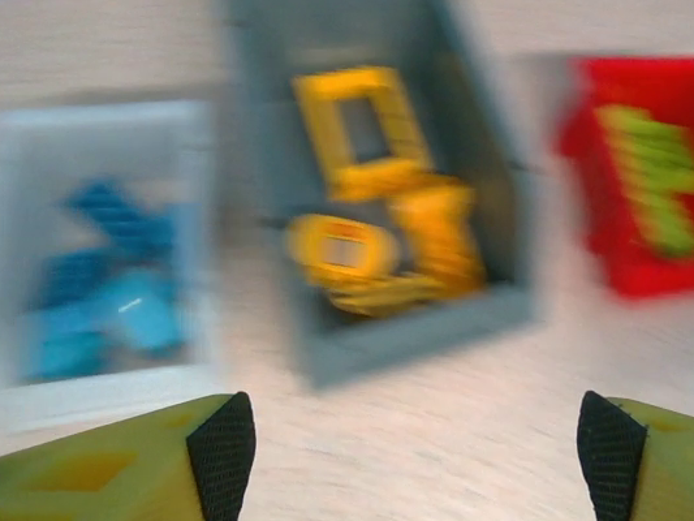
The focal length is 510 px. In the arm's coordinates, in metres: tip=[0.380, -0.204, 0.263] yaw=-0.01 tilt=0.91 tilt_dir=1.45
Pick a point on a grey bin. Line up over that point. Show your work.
Grey bin: pixel (425, 335)
Where the gripper would land: (359, 454)
Offset right in the image ≈ 0.033 m
Offset up in the image ≈ 0.064 m
Image right, in the arm's axes = (cos(yaw), sin(yaw)) = (cos(-0.01), sin(-0.01)) = (1.000, -0.010)
Image up, in the arm's axes = (-sin(yaw), cos(yaw)) = (0.010, 1.000)
Move = offset right * image right + offset up * image up = 0.033 * (1.000, -0.010) + 0.064 * (0.010, 1.000) = (0.034, 0.064) m
Target = tip + move = (0.380, -0.204) + (0.034, 0.064) = (0.414, -0.140) m
Length of the move = sqrt(0.034^2 + 0.064^2) = 0.072 m
Lined up before the move (within 0.02 m)? 0.072 >= 0.02, so no
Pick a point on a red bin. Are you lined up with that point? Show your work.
Red bin: pixel (671, 274)
Where the gripper would land: (359, 454)
Offset right in the image ≈ 0.209 m
Offset up in the image ≈ 0.117 m
Image right, in the arm's axes = (cos(yaw), sin(yaw)) = (cos(-0.01), sin(-0.01)) = (1.000, -0.010)
Image up, in the arm's axes = (-sin(yaw), cos(yaw)) = (0.010, 1.000)
Move = offset right * image right + offset up * image up = 0.209 * (1.000, -0.010) + 0.117 * (0.010, 1.000) = (0.210, 0.115) m
Target = tip + move = (0.380, -0.204) + (0.210, 0.115) = (0.590, -0.089) m
Length of the move = sqrt(0.210^2 + 0.115^2) = 0.239 m
Lined up (within 0.02 m)? 0.239 >= 0.02, so no
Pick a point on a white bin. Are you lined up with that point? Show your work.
White bin: pixel (12, 252)
Where the gripper would land: (359, 454)
Offset right in the image ≈ -0.202 m
Offset up in the image ≈ 0.099 m
Image right, in the arm's axes = (cos(yaw), sin(yaw)) = (cos(-0.01), sin(-0.01)) = (1.000, -0.010)
Image up, in the arm's axes = (-sin(yaw), cos(yaw)) = (0.010, 1.000)
Move = offset right * image right + offset up * image up = -0.202 * (1.000, -0.010) + 0.099 * (0.010, 1.000) = (-0.201, 0.101) m
Target = tip + move = (0.380, -0.204) + (-0.201, 0.101) = (0.179, -0.103) m
Length of the move = sqrt((-0.201)^2 + 0.101^2) = 0.225 m
Lined up (within 0.02 m)? 0.225 >= 0.02, so no
